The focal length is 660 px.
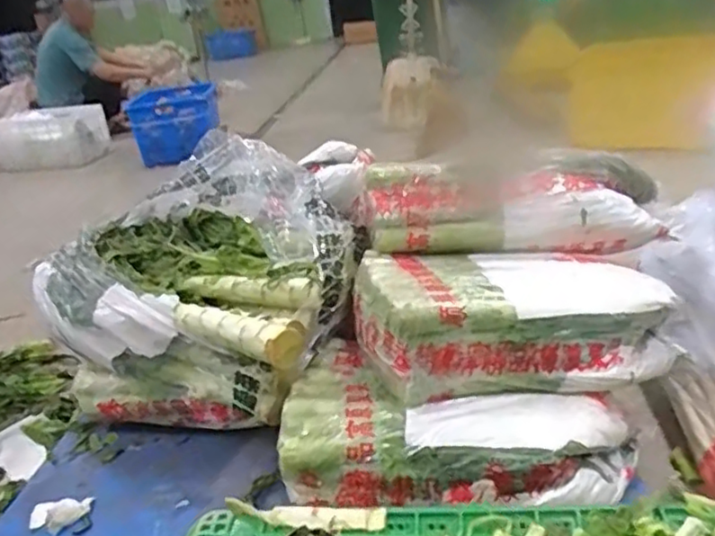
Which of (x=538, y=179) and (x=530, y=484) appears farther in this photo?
(x=538, y=179)

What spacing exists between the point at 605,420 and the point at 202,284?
0.678 metres

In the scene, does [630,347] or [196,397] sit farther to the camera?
[196,397]

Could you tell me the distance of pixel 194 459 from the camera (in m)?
1.097

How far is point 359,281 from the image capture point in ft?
3.568

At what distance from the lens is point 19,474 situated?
1216 mm

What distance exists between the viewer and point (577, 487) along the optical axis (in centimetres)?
87.4

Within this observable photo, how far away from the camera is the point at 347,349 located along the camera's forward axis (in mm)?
1091

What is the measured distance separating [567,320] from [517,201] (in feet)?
0.758

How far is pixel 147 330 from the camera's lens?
3.631 ft

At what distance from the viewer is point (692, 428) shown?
44.07 inches

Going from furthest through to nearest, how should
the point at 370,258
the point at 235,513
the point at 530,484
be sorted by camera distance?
the point at 370,258 → the point at 530,484 → the point at 235,513

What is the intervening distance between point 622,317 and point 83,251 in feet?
3.058

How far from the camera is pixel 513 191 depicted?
3.486 feet

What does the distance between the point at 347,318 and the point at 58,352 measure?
3.149ft

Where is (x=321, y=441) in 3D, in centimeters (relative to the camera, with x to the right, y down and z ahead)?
(-4.8, 23.1, 88.1)

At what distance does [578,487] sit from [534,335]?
0.207m

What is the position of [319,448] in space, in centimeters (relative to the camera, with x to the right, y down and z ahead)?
(-5.0, 24.0, 88.0)

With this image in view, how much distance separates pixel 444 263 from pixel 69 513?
70.6 cm

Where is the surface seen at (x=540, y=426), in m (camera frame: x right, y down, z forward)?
(0.244, 0.212, 0.885)

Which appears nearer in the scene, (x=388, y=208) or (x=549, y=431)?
(x=549, y=431)

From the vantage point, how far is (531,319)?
89.7 centimetres

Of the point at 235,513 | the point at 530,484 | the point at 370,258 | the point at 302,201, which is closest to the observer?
the point at 235,513
